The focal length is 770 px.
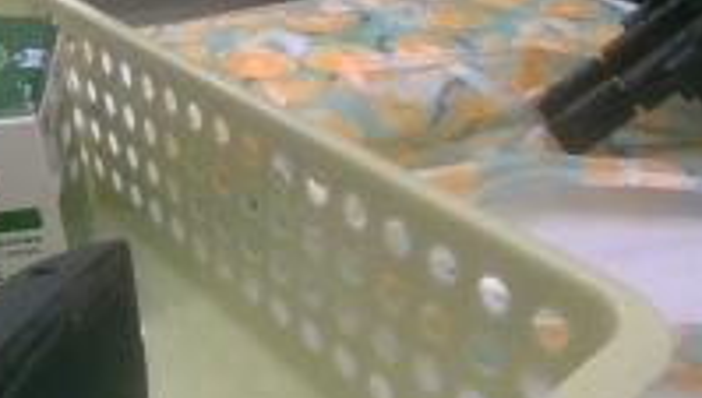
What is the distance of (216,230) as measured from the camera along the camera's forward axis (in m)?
0.249

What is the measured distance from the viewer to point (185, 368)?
0.238 meters

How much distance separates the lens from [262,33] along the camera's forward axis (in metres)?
0.508

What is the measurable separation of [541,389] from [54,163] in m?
0.156

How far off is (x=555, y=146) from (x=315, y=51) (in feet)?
0.582

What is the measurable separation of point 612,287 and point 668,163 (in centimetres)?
24.5

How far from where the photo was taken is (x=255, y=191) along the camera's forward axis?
22.3 cm

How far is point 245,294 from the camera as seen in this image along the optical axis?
0.246 meters

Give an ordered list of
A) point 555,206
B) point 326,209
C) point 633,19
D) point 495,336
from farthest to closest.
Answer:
point 633,19 > point 555,206 > point 326,209 > point 495,336

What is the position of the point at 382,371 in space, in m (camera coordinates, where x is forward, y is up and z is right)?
(0.200, -0.045, 0.009)

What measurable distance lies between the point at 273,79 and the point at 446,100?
103 millimetres

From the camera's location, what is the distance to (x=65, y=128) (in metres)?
0.267

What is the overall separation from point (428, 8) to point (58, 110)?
14.51 inches

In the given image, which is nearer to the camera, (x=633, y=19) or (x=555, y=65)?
(x=633, y=19)

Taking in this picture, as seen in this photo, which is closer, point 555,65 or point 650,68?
point 650,68

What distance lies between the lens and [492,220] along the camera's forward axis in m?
0.162

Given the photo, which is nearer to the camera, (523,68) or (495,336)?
(495,336)

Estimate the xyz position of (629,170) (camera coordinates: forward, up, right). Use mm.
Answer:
(355, 13, 133)

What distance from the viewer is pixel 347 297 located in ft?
0.666

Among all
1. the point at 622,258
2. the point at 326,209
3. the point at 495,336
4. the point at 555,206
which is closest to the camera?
the point at 495,336

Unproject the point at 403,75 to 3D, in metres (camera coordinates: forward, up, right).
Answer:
(0.439, 0.070, 0.031)

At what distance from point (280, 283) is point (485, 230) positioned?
3.35 inches

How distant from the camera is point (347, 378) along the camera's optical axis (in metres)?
0.214
